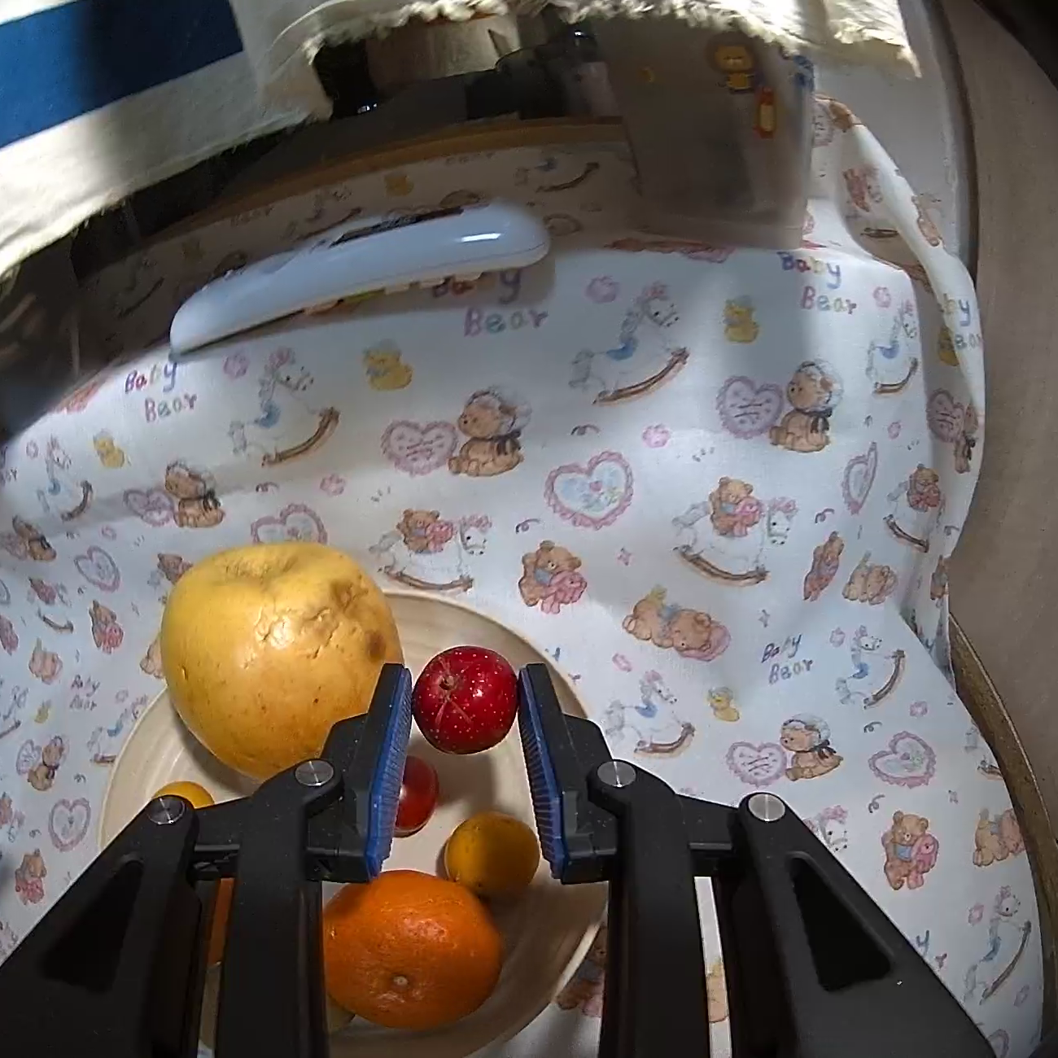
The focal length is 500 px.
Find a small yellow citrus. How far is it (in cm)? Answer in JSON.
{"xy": [492, 854], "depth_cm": 12.1}
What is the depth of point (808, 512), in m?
0.171
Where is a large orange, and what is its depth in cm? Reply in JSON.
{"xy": [411, 948], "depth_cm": 9.0}
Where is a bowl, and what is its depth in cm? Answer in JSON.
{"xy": [126, 781], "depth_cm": 15.7}
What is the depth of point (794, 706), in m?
0.187
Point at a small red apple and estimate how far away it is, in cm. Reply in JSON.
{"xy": [464, 697], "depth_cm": 11.0}
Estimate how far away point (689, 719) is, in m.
0.189
